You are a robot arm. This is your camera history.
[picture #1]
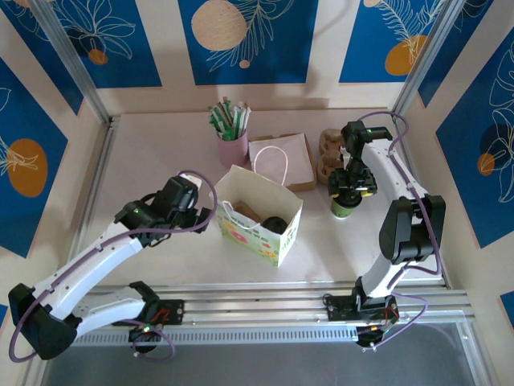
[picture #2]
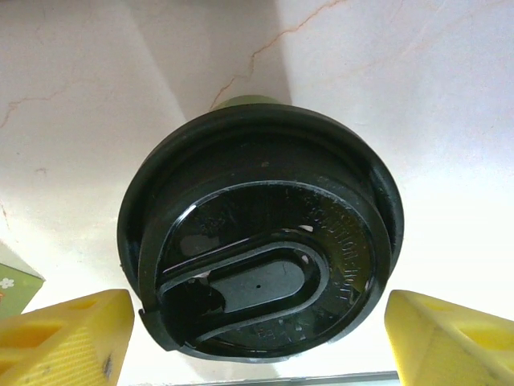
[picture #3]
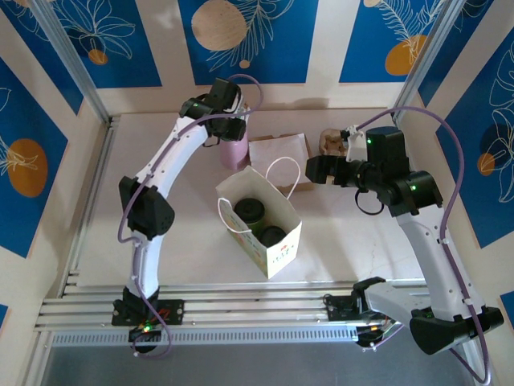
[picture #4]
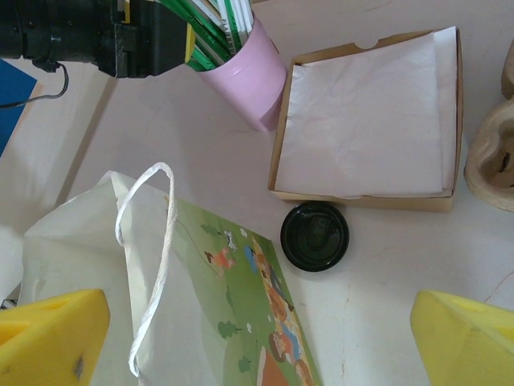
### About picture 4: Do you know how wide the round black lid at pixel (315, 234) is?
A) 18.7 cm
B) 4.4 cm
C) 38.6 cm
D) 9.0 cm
D

